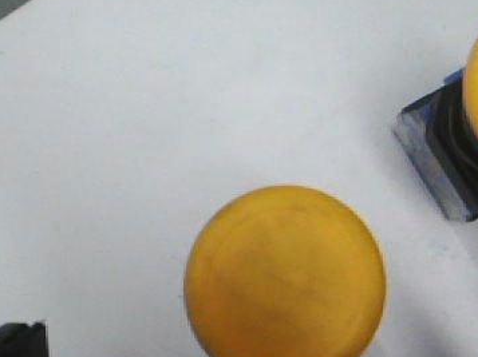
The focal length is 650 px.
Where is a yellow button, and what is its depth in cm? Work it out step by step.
Location: (284, 274)
Edges: (185, 287), (384, 287)
Apparent span = 384 − 185 = 199 px
Real span ≈ 3.7 cm
Distance from the camera = focal length × real span ÷ apparent span = 650 × 3.7 ÷ 199 = 12.1 cm
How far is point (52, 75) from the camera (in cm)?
20.2
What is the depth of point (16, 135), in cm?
20.0
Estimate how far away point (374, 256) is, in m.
0.12
